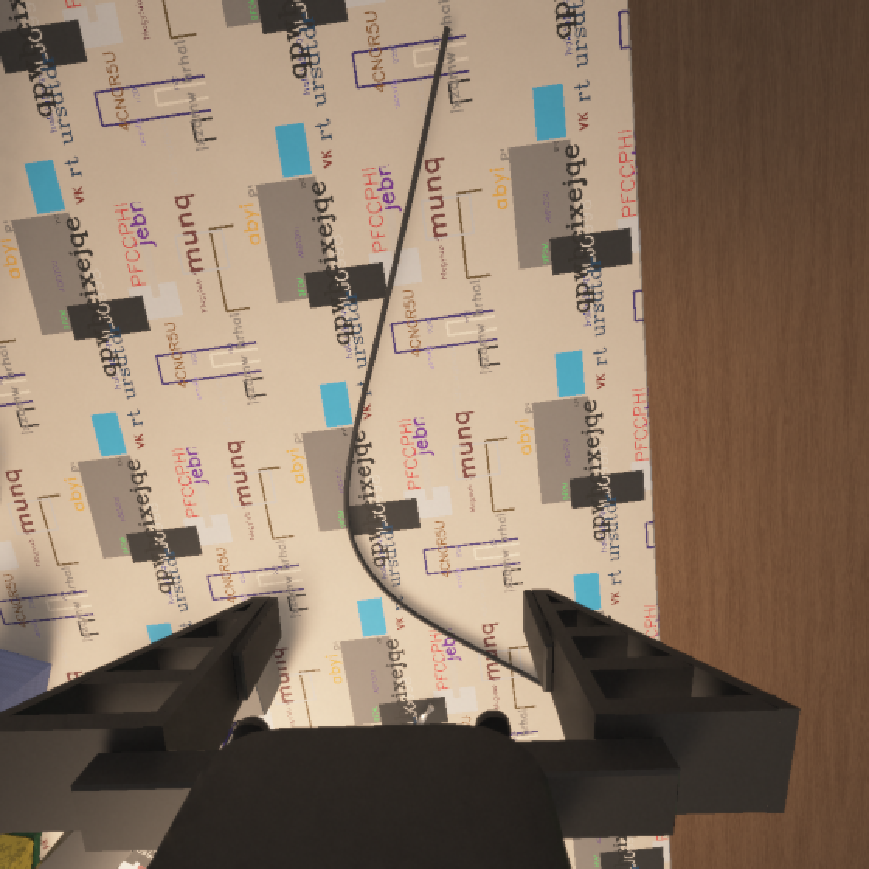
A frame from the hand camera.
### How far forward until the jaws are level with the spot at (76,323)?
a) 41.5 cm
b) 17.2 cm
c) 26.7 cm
b)

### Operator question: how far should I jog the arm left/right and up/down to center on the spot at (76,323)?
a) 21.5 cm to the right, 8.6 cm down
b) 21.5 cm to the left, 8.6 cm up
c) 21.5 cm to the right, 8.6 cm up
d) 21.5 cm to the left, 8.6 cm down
b)

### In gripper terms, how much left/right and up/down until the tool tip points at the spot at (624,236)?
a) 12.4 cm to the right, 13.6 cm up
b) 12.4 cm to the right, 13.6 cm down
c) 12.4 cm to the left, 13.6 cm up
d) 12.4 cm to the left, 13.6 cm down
a)

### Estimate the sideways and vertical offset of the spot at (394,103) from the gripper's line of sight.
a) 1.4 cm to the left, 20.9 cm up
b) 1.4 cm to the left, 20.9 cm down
a)

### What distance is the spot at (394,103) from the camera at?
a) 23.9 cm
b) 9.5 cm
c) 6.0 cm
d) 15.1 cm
a)

